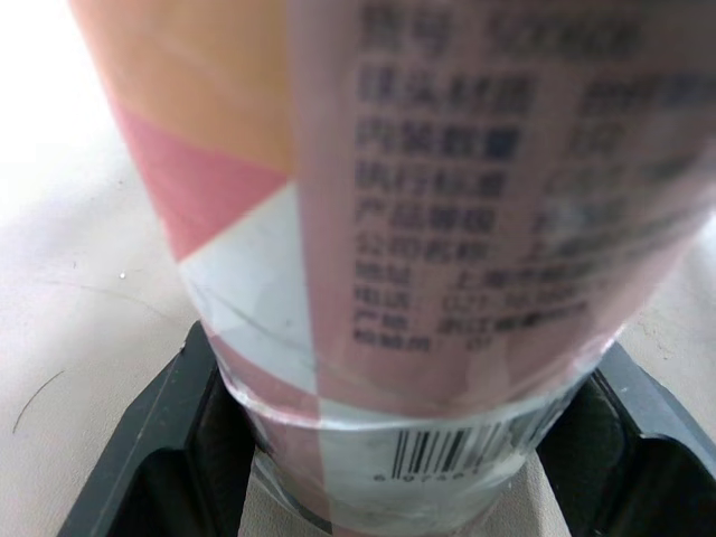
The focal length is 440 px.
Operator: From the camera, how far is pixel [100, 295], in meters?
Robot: 0.117 m, roughly.
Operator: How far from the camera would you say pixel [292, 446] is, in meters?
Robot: About 0.061 m from the camera.
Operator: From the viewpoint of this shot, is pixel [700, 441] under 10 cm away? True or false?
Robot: True
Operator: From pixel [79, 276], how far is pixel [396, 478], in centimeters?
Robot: Around 10.7 cm, point to point.
